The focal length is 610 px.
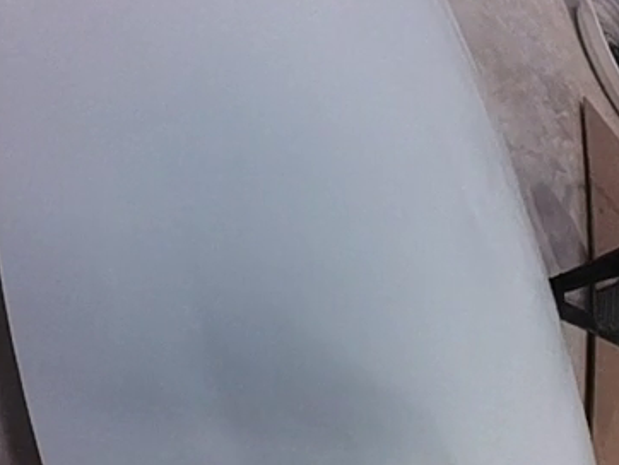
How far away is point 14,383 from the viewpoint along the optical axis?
5.86 inches

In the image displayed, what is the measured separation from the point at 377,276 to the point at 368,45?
126 millimetres

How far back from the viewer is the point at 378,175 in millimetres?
255

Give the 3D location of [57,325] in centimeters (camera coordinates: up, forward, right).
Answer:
(-2.3, 14.8, -6.6)

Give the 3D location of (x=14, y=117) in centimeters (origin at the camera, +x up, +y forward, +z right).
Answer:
(3.6, 16.5, -8.8)

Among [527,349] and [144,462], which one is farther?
[527,349]

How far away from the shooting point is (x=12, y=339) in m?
0.14

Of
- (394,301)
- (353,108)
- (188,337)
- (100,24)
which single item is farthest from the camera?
(353,108)

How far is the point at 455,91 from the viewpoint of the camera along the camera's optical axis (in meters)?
0.33

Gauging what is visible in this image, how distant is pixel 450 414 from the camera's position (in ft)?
0.74

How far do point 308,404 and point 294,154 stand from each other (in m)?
0.09

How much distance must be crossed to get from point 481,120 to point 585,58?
0.27 metres

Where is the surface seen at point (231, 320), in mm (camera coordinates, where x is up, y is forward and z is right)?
(-27, 183, -24)

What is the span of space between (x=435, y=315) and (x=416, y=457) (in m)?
0.06

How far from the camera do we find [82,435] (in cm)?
13.8

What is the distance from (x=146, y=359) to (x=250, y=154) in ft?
0.29

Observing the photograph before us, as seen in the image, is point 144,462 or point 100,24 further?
point 100,24

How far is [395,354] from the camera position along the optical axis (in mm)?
221

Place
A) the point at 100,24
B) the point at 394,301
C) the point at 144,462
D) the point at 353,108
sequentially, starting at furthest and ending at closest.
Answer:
the point at 353,108, the point at 394,301, the point at 100,24, the point at 144,462

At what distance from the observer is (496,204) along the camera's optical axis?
0.31 metres

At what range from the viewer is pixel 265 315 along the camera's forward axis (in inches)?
7.52

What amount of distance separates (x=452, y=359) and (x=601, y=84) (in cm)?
42.3

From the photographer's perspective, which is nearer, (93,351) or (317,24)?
(93,351)
